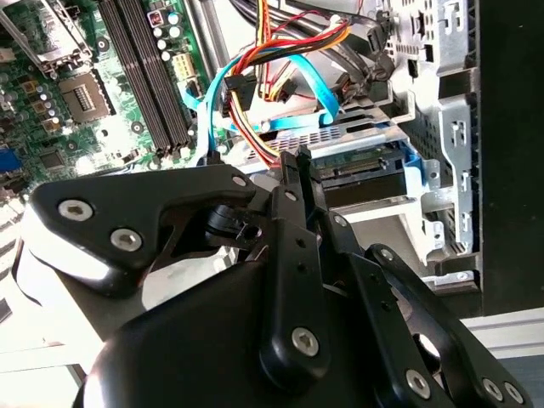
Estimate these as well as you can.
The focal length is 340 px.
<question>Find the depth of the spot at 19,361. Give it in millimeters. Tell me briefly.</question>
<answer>That's 235 mm.</answer>
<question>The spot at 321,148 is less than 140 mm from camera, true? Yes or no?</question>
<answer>No.</answer>
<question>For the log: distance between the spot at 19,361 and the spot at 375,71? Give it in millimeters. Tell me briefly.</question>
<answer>I'd say 330 mm.</answer>
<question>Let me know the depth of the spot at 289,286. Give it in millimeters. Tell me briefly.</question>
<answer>77 mm from the camera.</answer>
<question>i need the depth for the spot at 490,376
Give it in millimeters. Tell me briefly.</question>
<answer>Somewhere near 83 mm.</answer>
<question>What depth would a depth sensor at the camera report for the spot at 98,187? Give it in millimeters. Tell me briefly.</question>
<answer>That's 81 mm.</answer>
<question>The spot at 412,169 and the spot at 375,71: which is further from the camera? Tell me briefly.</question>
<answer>The spot at 375,71 sits farther back.</answer>
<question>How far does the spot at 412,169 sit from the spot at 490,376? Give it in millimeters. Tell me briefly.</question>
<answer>Straight line: 97 mm.</answer>
